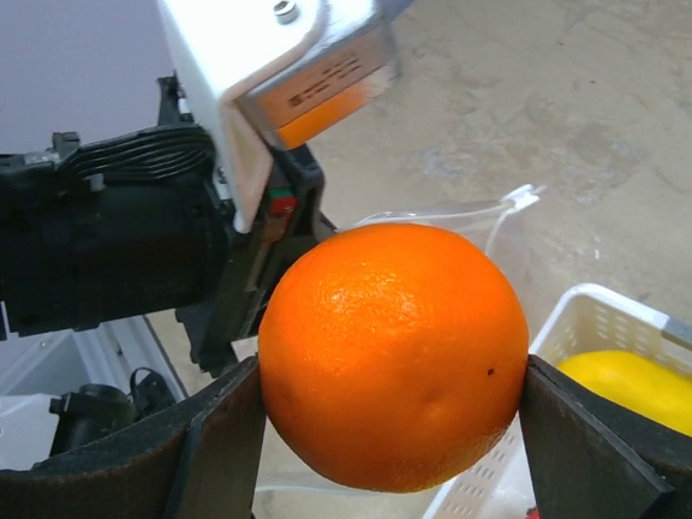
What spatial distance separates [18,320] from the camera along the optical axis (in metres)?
0.17

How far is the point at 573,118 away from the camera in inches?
19.61

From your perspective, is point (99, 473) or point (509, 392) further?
point (509, 392)

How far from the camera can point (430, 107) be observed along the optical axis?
0.59 meters

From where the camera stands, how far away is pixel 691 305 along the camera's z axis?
378 millimetres

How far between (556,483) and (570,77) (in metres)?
0.52

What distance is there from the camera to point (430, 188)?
1.781ft

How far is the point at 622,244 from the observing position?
42.3 centimetres

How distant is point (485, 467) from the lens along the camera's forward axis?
0.36m

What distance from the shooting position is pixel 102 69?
574 mm

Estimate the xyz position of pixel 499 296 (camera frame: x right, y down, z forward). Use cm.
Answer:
(3.7, 0.9, 12.2)

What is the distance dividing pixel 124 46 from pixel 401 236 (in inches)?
21.74

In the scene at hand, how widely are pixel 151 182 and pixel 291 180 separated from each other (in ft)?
0.15

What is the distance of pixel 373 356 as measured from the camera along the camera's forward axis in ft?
0.37

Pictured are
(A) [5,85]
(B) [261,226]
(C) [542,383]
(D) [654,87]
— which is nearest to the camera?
(C) [542,383]

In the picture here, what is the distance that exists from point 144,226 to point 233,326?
0.178ft

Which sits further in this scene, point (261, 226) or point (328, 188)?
point (328, 188)

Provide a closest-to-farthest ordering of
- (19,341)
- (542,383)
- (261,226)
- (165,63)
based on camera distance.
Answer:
(542,383) → (261,226) → (165,63) → (19,341)

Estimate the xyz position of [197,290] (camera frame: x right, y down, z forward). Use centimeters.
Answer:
(-5.1, 1.1, 18.8)

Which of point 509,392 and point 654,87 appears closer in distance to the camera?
point 509,392

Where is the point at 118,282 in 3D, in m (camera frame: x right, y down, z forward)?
(-0.071, 0.007, 0.172)

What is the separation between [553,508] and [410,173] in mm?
481

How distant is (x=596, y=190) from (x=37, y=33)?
1.797 feet
